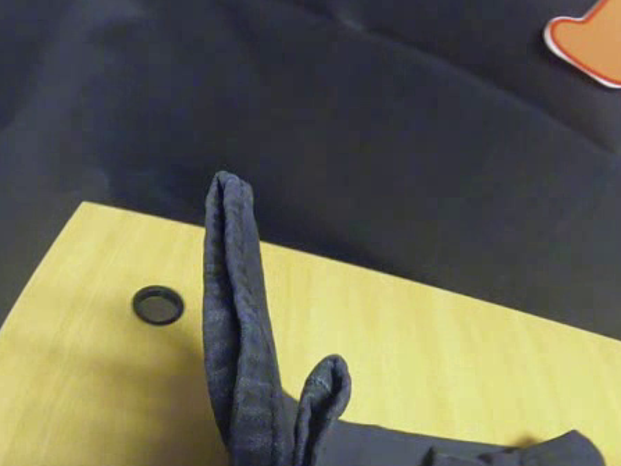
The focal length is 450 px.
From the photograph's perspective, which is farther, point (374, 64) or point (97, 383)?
point (374, 64)

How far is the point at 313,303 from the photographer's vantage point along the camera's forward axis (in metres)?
0.552

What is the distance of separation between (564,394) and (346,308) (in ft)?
1.247

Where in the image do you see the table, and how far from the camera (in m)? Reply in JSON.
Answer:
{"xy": [46, 452], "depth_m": 0.279}

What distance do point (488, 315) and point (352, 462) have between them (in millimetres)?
391

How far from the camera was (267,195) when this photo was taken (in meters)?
0.582

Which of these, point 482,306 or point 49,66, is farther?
point 482,306

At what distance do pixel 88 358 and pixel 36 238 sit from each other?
36.7 centimetres

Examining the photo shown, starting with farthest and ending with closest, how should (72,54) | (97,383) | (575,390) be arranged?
(575,390), (72,54), (97,383)

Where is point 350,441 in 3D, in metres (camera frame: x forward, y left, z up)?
(0.388, -0.042, -0.228)

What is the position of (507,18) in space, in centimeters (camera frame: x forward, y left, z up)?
(37.4, -19.9, 25.7)

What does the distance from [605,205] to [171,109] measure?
57.0 cm

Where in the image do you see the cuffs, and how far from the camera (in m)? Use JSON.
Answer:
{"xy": [257, 381], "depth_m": 0.148}

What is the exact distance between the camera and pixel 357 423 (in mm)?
414

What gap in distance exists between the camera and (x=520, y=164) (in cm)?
49.7

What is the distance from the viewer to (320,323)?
0.526m

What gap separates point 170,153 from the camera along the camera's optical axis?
0.547m

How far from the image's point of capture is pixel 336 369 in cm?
16.2

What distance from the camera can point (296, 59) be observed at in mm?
449
